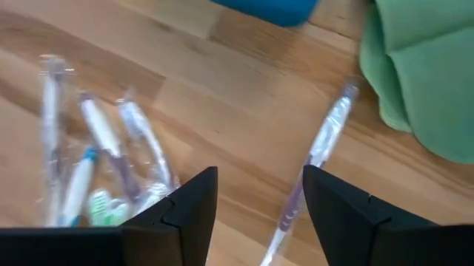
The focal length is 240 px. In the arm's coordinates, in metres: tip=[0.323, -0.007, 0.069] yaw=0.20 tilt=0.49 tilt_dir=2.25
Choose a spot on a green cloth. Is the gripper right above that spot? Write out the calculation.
Green cloth: pixel (423, 81)
Where the gripper would land: (278, 164)
Offset right in the image ~ 0.094 m
Offset up in the image ~ 0.055 m
Image right, in the arm's axes = (cos(yaw), sin(yaw)) = (cos(0.20), sin(0.20)) = (0.980, 0.199)
Image up, in the arm's axes = (-sin(yaw), cos(yaw)) = (-0.199, 0.980)
Move = offset right * image right + offset up * image up = 0.094 * (0.980, 0.199) + 0.055 * (-0.199, 0.980) = (0.081, 0.073) m
New position = tip + move = (0.323, -0.007) + (0.081, 0.073) = (0.404, 0.066) m
Distance to move = sqrt(0.081**2 + 0.073**2) = 0.109 m
Lined up (within 0.02 m)? 0.109 >= 0.02, so no
